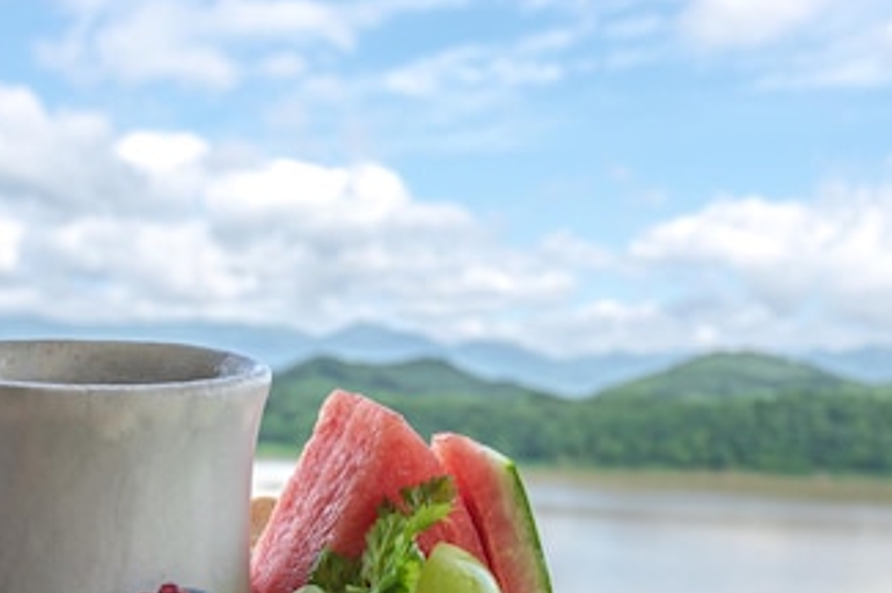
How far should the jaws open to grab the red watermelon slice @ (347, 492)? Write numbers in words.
Five centimetres
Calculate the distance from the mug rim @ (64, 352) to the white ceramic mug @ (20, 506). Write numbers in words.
Six centimetres
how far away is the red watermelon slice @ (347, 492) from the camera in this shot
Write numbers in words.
Forty-nine centimetres
